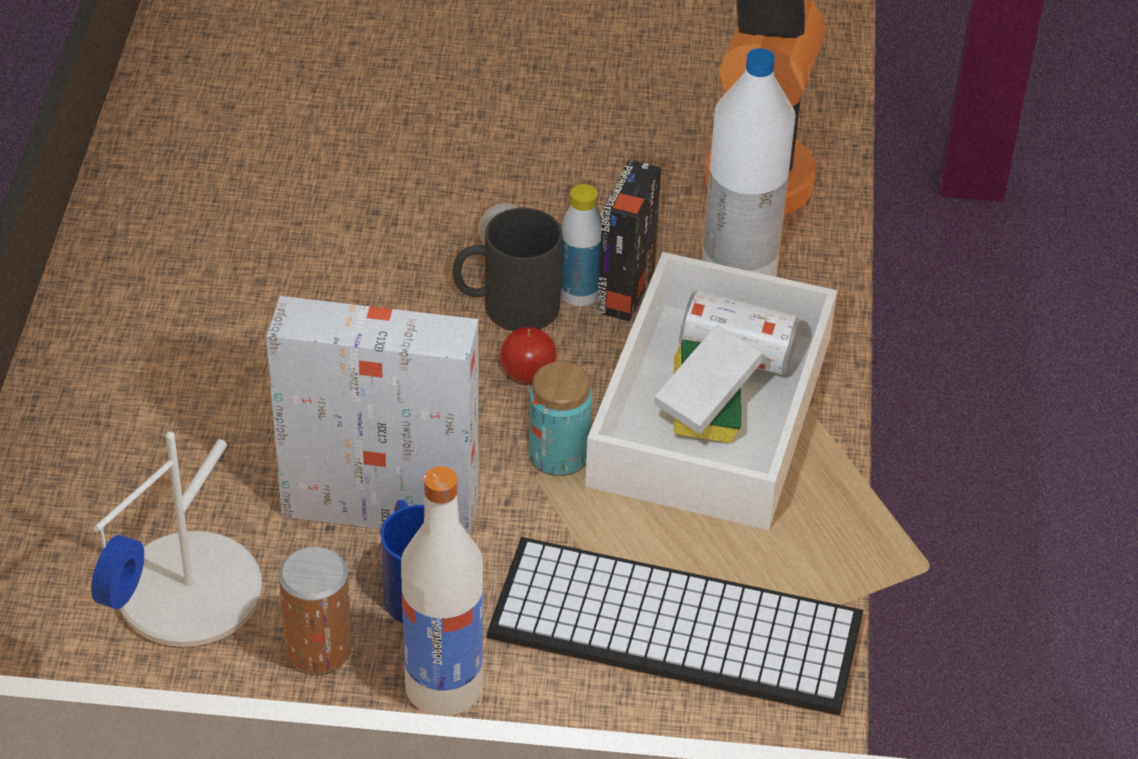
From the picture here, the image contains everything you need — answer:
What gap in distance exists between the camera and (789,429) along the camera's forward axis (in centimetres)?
257.5

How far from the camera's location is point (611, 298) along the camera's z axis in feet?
9.10

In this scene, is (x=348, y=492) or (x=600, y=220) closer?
(x=348, y=492)

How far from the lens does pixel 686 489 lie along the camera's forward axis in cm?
256.9

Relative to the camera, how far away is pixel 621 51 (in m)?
3.13

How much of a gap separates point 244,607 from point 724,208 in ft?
2.31

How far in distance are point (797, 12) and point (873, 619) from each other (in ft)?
3.94

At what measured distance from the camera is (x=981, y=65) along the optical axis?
4.12 meters

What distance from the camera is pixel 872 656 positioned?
142.10 inches

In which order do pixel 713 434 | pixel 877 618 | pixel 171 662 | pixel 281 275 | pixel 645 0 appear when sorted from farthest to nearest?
pixel 877 618
pixel 645 0
pixel 281 275
pixel 713 434
pixel 171 662

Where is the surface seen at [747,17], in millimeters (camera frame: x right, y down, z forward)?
(199, -405, 2757)

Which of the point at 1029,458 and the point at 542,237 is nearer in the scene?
the point at 542,237

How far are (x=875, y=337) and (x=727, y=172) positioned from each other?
4.668 ft

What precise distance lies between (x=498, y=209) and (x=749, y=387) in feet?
1.20

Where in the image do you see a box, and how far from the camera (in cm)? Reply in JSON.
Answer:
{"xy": [629, 240], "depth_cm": 270.3}

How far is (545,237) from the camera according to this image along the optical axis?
2771mm

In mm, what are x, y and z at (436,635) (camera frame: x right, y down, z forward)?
(-124, 240, 2309)

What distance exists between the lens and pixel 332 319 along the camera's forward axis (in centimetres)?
239.9
